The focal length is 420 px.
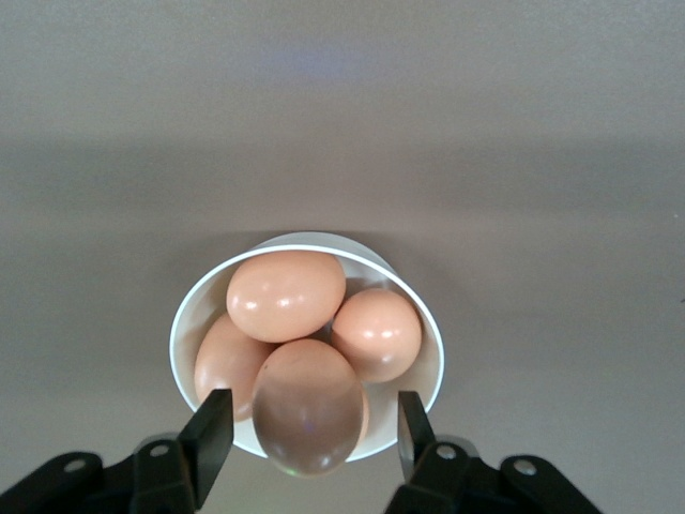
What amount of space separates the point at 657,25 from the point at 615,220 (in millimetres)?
81

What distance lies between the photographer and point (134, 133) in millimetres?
185

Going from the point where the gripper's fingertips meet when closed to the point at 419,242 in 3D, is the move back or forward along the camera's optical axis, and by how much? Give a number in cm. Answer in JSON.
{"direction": "forward", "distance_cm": 3.9}

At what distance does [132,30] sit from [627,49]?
202mm

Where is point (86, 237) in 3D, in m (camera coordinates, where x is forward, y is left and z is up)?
(0.207, 0.131, 0.011)

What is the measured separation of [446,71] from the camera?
172mm

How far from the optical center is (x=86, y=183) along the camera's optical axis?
196 millimetres

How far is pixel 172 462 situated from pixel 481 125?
16.9 centimetres

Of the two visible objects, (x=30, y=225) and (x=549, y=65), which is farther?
(x=30, y=225)

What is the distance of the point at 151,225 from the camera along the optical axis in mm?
204

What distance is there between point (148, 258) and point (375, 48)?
0.487ft

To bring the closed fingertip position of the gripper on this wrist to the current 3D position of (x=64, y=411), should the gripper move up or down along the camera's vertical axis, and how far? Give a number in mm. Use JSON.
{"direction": "down", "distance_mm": 36}

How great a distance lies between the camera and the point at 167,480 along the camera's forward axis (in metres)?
0.101

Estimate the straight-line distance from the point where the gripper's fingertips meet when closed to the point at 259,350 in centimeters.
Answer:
3.7

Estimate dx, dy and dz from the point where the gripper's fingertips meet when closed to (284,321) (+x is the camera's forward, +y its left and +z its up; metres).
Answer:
(0.004, 0.014, 0.034)

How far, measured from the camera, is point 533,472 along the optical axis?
0.101 metres

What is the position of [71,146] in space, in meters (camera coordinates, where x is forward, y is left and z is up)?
(0.188, 0.126, 0.052)

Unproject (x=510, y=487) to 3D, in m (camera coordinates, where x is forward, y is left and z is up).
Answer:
(0.100, -0.040, -0.056)

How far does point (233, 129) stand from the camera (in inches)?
7.23

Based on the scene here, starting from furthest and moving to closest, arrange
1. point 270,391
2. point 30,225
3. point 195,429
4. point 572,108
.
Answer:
point 30,225
point 572,108
point 270,391
point 195,429

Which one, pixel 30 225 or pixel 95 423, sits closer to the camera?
pixel 30 225

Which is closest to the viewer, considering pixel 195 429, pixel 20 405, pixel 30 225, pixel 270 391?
pixel 195 429

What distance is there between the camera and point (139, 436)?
264 millimetres

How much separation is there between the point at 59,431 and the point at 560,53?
13.72 inches

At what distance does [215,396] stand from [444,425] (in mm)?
160

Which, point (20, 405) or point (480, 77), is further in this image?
point (20, 405)

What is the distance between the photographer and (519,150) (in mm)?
184
